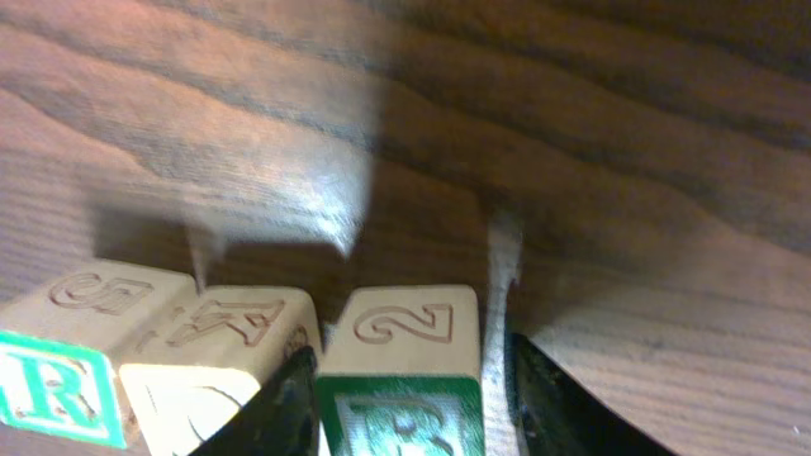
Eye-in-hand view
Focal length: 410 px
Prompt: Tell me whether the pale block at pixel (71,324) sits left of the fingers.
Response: yes

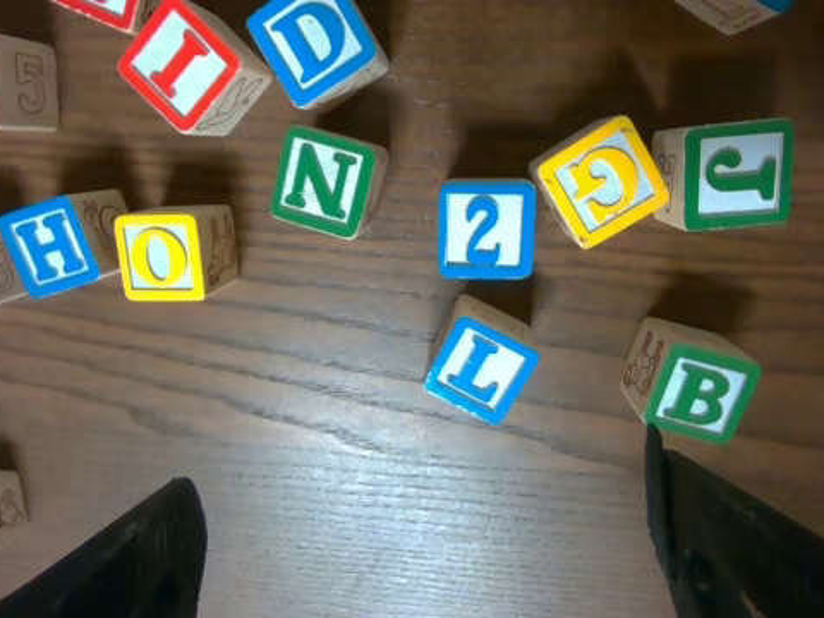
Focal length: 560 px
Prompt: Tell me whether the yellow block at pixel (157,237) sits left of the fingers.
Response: yes

